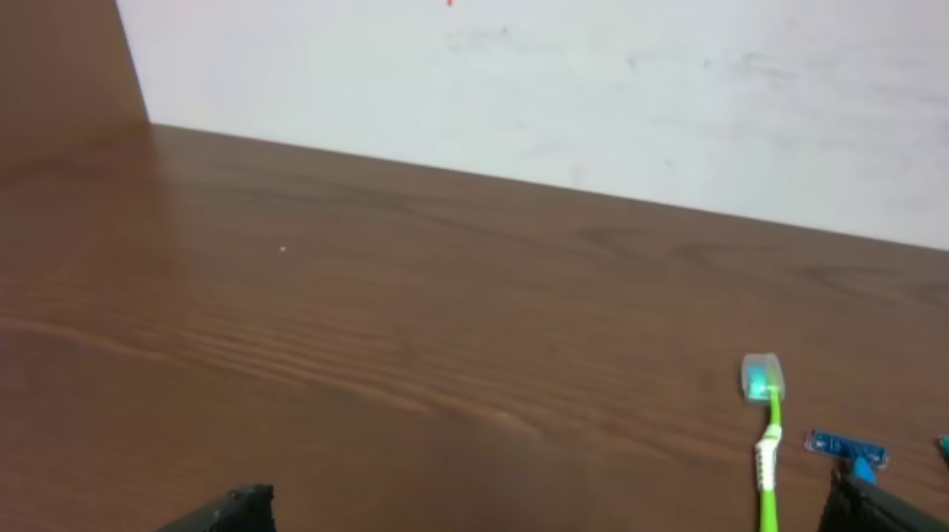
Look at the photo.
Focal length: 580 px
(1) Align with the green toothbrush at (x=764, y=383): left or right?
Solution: The lateral correction needed for the green toothbrush at (x=764, y=383) is to the right.
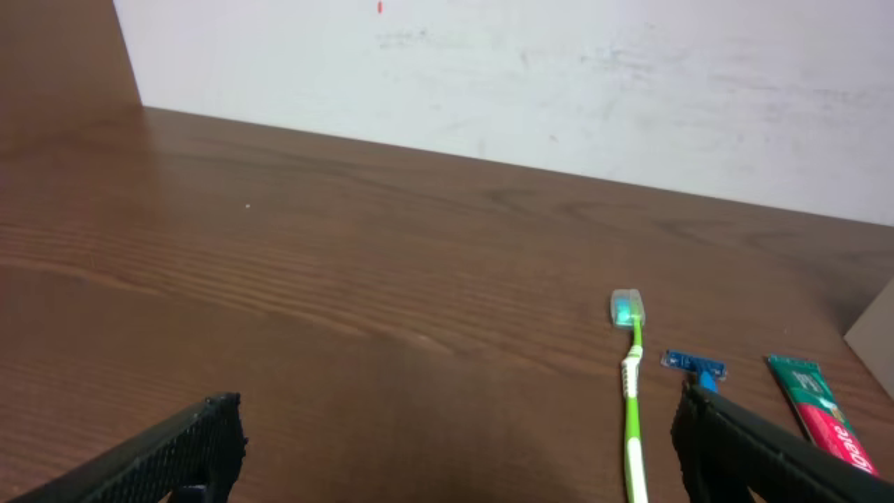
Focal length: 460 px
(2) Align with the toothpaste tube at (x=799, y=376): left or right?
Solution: The lateral correction needed for the toothpaste tube at (x=799, y=376) is to the right.
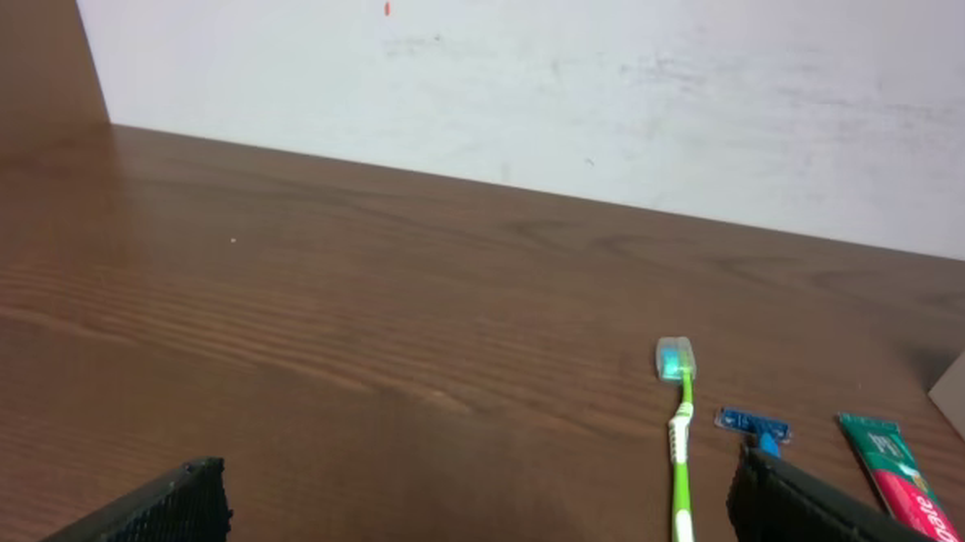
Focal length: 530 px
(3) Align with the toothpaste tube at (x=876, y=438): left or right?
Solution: The lateral correction needed for the toothpaste tube at (x=876, y=438) is to the right.
